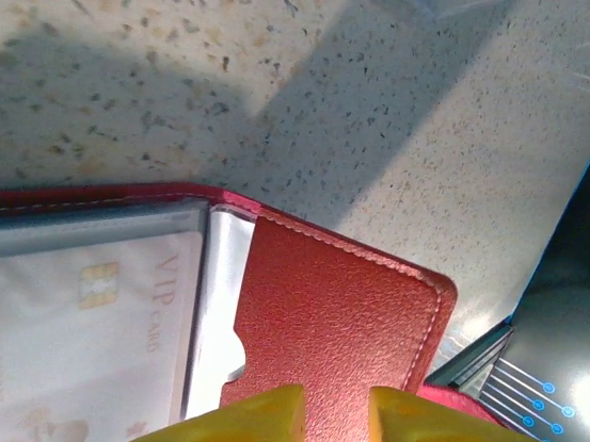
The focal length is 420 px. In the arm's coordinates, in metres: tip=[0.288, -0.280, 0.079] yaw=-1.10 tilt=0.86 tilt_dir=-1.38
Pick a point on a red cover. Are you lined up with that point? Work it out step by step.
Red cover: pixel (338, 318)
Going straight down, the gripper lands at: (192, 288)
Gap right in the image ≈ 0.018 m
Gap up in the image ≈ 0.003 m
Image right, in the arm's axes = (cos(yaw), sin(yaw)) = (cos(-1.10), sin(-1.10)) = (0.454, -0.891)
Image up, in the arm's axes = (-sin(yaw), cos(yaw)) = (0.891, 0.454)
Move = gap right * image right + gap up * image up = 0.018 * (0.454, -0.891) + 0.003 * (0.891, 0.454) = (0.011, -0.015) m
Goal = tip + move = (0.288, -0.280) + (0.011, -0.015) = (0.299, -0.295) m
Distance to move = sqrt(0.011^2 + (-0.015)^2) = 0.019 m
Lined up (within 0.02 m)? 0.019 < 0.02, so yes
